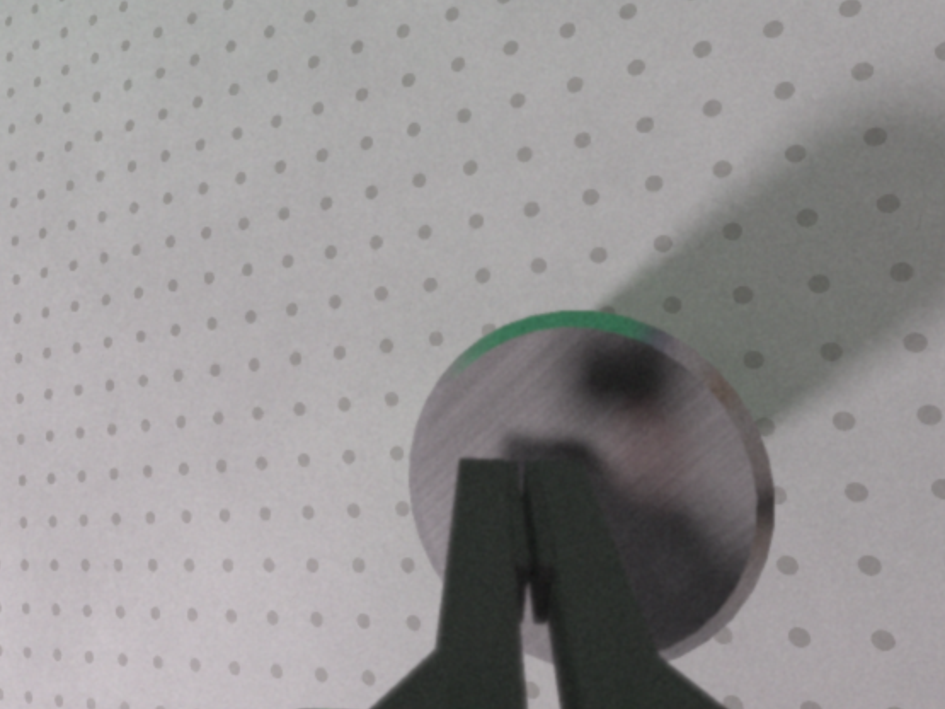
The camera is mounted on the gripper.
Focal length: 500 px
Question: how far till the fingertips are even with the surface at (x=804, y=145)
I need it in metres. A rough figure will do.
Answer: 0.13

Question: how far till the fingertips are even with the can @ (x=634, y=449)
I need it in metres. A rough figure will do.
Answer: 0.01

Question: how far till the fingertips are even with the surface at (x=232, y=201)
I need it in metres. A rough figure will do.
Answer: 0.20

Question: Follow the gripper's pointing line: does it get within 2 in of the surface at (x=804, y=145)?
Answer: nope

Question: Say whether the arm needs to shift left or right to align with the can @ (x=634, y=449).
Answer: right

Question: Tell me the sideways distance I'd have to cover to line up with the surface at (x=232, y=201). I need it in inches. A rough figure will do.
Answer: left 5

